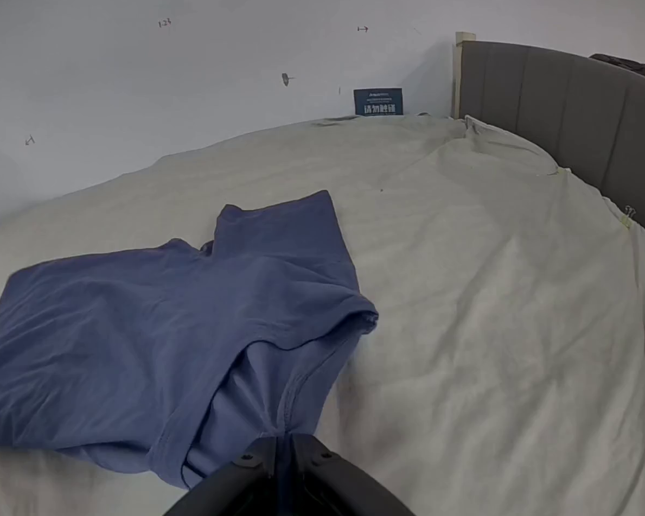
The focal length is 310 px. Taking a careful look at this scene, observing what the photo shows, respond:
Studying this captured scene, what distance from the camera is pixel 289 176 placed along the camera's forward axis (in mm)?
589

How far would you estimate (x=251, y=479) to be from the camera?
67 millimetres

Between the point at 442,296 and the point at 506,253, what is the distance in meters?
0.131

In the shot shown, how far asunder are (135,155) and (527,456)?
1.236 m

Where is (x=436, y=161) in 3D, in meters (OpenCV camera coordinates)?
(0.236, -0.203, 0.601)

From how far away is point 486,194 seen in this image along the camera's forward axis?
1.599 ft

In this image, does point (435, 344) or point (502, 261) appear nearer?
point (435, 344)

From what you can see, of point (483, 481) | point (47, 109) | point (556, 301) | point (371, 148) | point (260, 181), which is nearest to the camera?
point (483, 481)

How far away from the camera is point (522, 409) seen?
0.212m

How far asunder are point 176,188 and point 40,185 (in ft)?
2.736

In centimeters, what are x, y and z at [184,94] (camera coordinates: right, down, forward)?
(-43.0, -55.6, 86.8)

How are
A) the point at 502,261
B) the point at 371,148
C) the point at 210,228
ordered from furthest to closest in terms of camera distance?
the point at 371,148, the point at 210,228, the point at 502,261

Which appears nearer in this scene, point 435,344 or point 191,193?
point 435,344

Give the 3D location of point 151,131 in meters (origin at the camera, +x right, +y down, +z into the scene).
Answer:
(-0.566, -0.457, 0.906)

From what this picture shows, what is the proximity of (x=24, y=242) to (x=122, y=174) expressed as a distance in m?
0.417

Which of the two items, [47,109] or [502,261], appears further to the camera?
[47,109]

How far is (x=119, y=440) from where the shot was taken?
0.189 meters

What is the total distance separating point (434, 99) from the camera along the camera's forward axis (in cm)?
103.4

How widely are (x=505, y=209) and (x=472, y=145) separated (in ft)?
0.954

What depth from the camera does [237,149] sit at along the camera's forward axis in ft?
2.669

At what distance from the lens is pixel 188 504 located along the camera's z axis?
52mm

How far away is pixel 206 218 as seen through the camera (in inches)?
19.14

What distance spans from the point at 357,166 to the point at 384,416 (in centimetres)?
48.5
